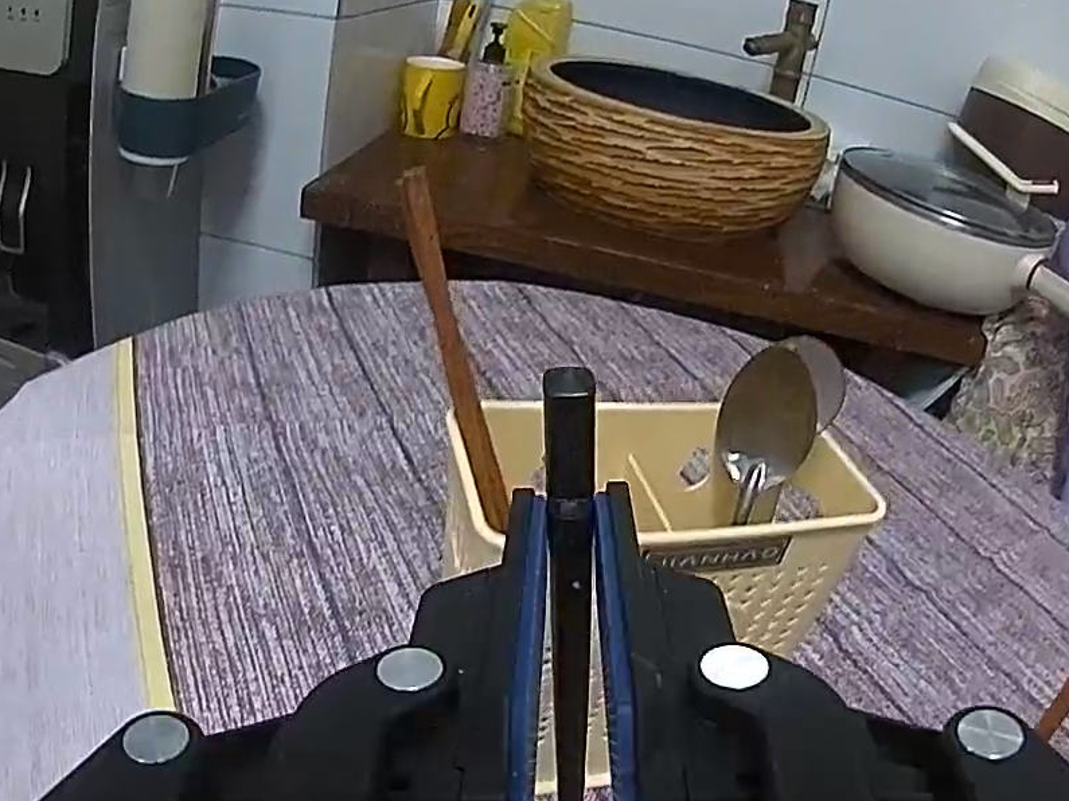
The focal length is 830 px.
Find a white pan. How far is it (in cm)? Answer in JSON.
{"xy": [944, 230], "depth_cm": 80.9}
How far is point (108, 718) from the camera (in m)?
0.27
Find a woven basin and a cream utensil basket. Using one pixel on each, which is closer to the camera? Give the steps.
Woven basin: at (675, 143), depth ≈ 84.5 cm
Cream utensil basket: at (816, 539), depth ≈ 25.5 cm
Comparison: 25.5 < 84.5
Closer: cream utensil basket
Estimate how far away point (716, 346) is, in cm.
70.4
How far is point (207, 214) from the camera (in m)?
0.98
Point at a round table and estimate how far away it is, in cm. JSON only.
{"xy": [299, 472], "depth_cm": 44.7}
